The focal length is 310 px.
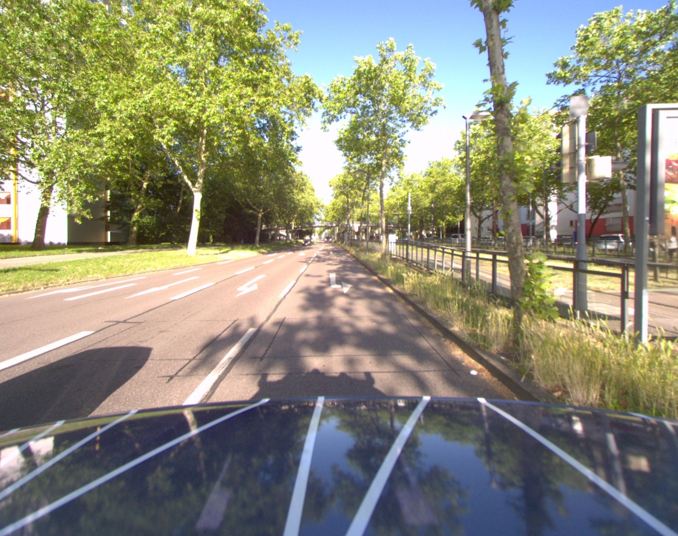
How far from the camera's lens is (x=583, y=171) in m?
5.59

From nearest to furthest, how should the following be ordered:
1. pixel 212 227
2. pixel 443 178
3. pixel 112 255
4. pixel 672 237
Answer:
pixel 672 237 → pixel 112 255 → pixel 443 178 → pixel 212 227

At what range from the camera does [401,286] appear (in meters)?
9.16

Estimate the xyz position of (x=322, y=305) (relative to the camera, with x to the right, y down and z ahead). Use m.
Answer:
(-0.48, 0.92, 7.89)

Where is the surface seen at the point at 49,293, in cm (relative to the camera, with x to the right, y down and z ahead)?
(-976, 86, 995)

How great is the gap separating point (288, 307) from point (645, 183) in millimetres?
6522

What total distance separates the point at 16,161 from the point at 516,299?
23.3 m

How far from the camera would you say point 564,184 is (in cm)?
593

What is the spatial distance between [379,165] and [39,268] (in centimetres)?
1859

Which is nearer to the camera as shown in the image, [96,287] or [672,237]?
[672,237]

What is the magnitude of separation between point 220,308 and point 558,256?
1972 centimetres

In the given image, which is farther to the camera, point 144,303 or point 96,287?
point 96,287

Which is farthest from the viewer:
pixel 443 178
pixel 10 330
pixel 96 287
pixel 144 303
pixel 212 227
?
pixel 212 227

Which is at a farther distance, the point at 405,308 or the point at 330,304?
the point at 330,304

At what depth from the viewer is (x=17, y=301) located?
8.81 metres

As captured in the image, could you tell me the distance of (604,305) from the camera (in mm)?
7138

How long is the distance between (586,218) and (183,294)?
34.1 feet

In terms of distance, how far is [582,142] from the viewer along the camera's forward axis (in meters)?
5.53

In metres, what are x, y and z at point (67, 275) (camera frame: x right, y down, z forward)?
(-10.96, 0.30, 11.89)

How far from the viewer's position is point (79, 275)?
40.3ft

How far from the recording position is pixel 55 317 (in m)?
7.10

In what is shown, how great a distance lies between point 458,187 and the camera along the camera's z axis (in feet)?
127

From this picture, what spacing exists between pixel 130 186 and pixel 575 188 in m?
34.1
